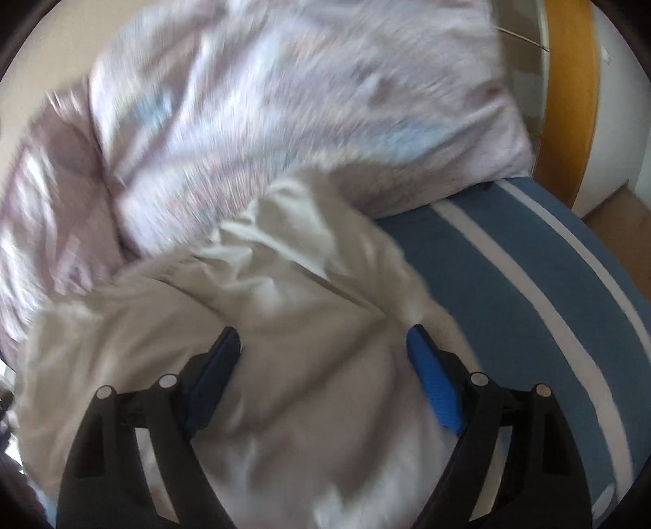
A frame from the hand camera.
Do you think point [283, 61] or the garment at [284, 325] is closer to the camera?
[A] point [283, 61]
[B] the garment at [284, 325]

[B]

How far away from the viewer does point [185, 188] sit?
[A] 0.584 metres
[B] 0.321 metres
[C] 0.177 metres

[C]

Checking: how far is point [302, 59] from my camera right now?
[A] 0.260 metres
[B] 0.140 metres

[B]

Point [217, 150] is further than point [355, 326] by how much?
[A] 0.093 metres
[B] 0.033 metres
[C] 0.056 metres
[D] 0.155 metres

[C]

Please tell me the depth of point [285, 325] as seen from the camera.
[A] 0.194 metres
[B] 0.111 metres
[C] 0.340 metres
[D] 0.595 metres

[B]

